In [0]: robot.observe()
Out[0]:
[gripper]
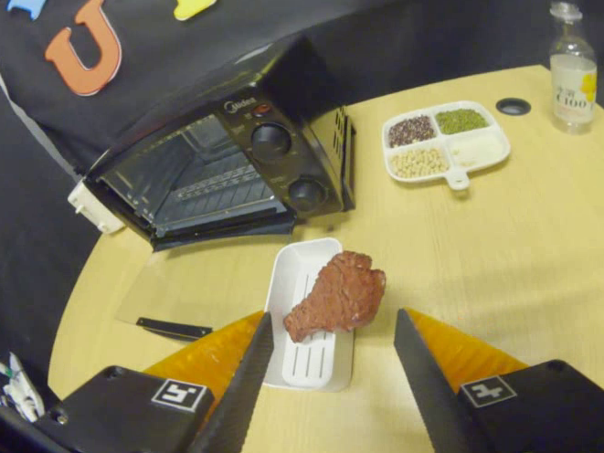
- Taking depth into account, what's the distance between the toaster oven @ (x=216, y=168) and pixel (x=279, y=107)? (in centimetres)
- about 27.3 cm
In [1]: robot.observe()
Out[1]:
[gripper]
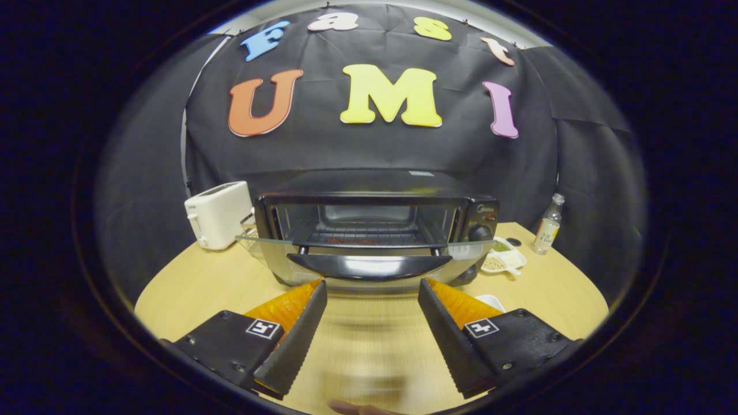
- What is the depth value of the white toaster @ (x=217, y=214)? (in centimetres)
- about 33.5 cm
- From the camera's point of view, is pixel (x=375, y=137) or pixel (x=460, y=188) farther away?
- pixel (x=375, y=137)
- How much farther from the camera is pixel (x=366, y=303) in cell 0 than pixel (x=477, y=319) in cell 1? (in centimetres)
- 10.4 cm
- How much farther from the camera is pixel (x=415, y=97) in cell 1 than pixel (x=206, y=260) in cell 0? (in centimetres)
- 11.2 cm
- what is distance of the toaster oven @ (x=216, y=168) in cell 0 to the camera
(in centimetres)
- about 46.3 cm
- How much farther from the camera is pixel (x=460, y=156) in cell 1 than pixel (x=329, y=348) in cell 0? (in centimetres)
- 34.9 cm
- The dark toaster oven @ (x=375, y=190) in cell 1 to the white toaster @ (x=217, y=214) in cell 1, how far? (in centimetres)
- about 40.6 cm
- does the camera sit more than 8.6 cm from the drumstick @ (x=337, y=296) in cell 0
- yep
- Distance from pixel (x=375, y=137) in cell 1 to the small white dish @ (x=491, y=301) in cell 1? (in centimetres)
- about 57.4 cm
